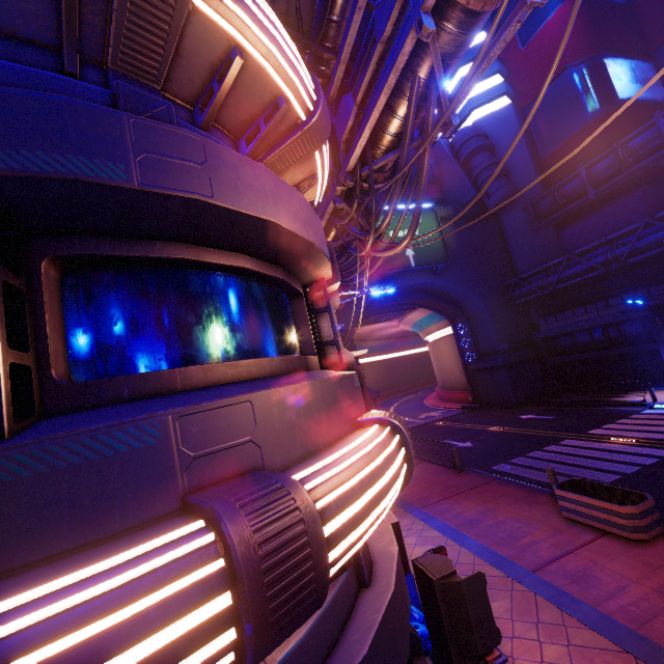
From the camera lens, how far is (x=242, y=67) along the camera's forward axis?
136 inches

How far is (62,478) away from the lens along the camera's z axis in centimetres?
190

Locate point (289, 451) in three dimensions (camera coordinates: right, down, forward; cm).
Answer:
(-36, 101, 281)

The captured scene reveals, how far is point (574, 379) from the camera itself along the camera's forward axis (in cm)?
2784

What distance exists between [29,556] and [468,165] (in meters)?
36.3

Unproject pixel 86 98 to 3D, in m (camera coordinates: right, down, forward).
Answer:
(-1.94, -1.85, 2.63)

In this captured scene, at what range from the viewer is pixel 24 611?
1.34 metres

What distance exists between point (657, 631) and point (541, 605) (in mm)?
1747

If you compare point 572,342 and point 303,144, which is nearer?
point 303,144

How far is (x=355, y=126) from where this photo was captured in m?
8.58

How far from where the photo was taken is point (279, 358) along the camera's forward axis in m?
3.79

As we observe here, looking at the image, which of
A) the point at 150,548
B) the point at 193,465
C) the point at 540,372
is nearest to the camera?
the point at 150,548

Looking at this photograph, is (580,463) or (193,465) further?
(580,463)

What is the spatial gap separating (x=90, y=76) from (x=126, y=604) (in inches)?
152

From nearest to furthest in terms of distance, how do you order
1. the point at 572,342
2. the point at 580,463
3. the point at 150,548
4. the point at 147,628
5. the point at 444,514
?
the point at 147,628 → the point at 150,548 → the point at 444,514 → the point at 580,463 → the point at 572,342

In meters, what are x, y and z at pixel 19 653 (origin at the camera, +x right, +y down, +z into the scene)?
(-1.16, 1.19, 1.23)

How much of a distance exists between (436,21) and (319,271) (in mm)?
5119

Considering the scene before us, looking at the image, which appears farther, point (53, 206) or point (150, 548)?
point (53, 206)

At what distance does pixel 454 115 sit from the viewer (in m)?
7.70

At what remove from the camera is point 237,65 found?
3301 mm

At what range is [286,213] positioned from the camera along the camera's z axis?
3730 mm

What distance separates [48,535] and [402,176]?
27.9ft

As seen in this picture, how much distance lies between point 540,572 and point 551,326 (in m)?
25.7
